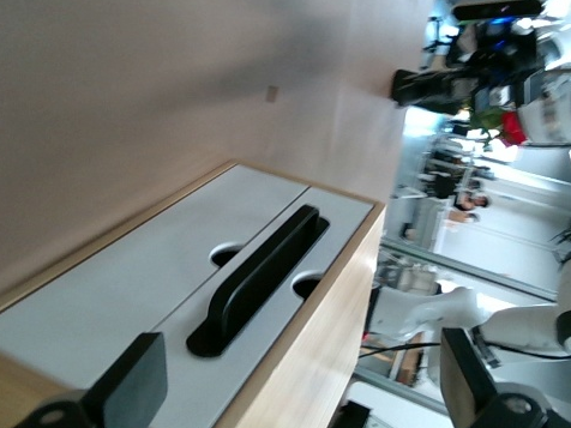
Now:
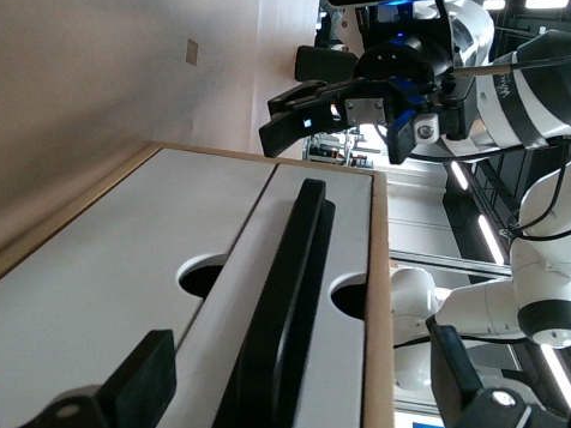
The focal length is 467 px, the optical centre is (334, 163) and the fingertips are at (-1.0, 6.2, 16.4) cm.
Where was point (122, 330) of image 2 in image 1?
[171, 277]
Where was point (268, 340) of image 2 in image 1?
[230, 294]
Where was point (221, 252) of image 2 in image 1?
[242, 243]
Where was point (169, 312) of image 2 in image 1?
[198, 272]
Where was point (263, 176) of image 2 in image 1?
[294, 195]
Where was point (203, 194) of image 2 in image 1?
[248, 202]
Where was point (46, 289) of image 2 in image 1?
[140, 248]
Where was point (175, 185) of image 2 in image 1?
[233, 194]
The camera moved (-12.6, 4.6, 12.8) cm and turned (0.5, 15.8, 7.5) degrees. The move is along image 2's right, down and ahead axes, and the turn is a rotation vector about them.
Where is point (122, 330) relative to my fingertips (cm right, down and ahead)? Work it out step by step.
In image 1: (171, 277)
Lens distortion: small
Corrected for the turn = (171, 277) rotated by (-0.5, -15.8, -7.5) degrees = (27, 331)
Parallax in x = 27 - 122 = -95 px
Pixels from centre = 27 - 334 = -307 px
Depth = (focal length · move right - pixels from centre · move ahead) / parallax = (467 · (-12.6) - (-307) · 12.8) / (-95) = (-5884.2 - (-3929.6)) / (-95) = -1954.6 / (-95) = 20.6 cm
Right of the camera = (x - centre x) · depth / focal length = (122 - 334) · 20.6 / 467 = -9.4 cm
Down from the camera = (y - centre y) · depth / focal length = (330 - 163) · 20.6 / 467 = 7.4 cm
From the fingertips = (right, down, depth) - fingertips = (-9.4, 7.4, 20.6) - (-1.0, 6.2, 16.4) = (-8.4, 1.2, 4.2) cm
If I closed now, would that point be between the fingertips? no
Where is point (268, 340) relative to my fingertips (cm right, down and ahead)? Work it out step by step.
In image 1: (230, 294)
Lens distortion: small
Corrected for the turn = (230, 294) rotated by (-0.5, -15.8, -7.5) degrees = (103, 335)
Parallax in x = 103 - 268 = -165 px
Pixels from centre = 103 - 334 = -231 px
Depth = (focal length · move right - pixels from centre · move ahead) / parallax = (467 · (-12.6) - (-231) · 12.8) / (-165) = (-5884.2 - (-2956.8)) / (-165) = -2927.4 / (-165) = 17.7 cm
Right of the camera = (x - centre x) · depth / focal length = (268 - 334) · 17.7 / 467 = -2.5 cm
Down from the camera = (y - centre y) · depth / focal length = (340 - 163) · 17.7 / 467 = 6.7 cm
From the fingertips = (right, down, depth) - fingertips = (-2.5, 6.7, 17.7) - (-1.0, 6.2, 16.4) = (-1.5, 0.5, 1.3) cm
If I closed now, would that point be between the fingertips? maybe
